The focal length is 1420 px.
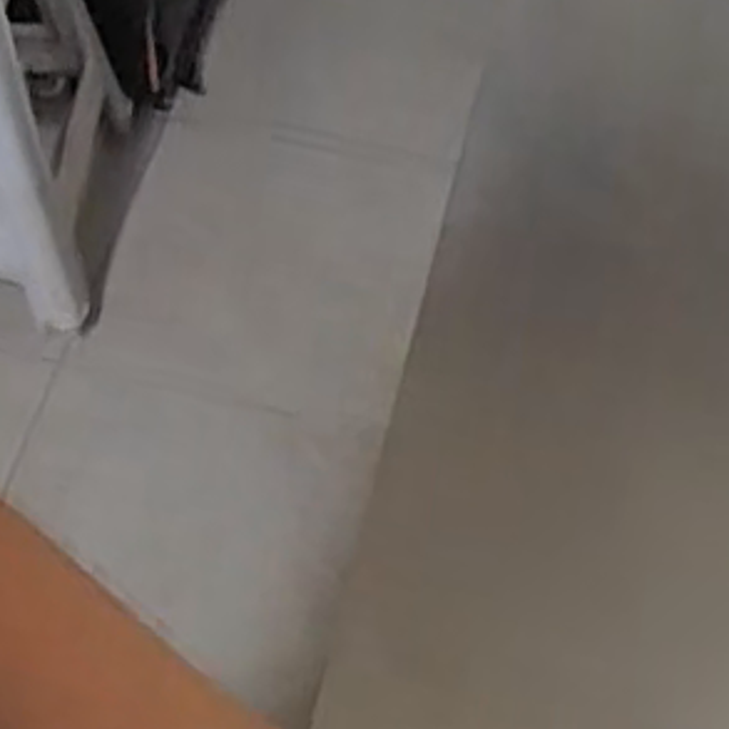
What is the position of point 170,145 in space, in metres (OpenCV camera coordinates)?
(-0.255, -0.287, 1.851)

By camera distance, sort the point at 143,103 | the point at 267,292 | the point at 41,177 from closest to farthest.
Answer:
the point at 41,177 < the point at 267,292 < the point at 143,103

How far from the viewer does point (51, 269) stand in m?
1.588

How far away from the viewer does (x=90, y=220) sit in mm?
1916

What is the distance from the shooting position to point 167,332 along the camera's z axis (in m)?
1.694

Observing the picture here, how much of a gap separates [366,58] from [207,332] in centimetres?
41.8

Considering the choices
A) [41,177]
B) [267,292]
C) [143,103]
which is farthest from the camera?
[143,103]

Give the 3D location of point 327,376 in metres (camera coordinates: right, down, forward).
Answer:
(-0.043, 0.014, 1.620)

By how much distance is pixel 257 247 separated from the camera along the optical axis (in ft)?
5.683

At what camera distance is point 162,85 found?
1853 millimetres

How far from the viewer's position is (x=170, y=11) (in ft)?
5.790

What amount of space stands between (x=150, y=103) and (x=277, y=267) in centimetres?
33.8

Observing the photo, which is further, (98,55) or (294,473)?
(98,55)

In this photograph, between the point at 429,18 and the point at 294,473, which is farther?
the point at 429,18

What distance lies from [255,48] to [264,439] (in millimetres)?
582

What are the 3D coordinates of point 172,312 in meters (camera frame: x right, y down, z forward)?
(-0.233, -0.064, 1.710)

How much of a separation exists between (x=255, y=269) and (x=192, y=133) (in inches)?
9.52

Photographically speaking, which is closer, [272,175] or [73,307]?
[73,307]

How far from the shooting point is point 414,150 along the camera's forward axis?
5.648ft

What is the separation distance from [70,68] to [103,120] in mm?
143

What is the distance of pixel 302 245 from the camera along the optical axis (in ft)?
5.600

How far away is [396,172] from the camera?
1720 millimetres

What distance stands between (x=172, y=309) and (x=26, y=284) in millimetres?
195
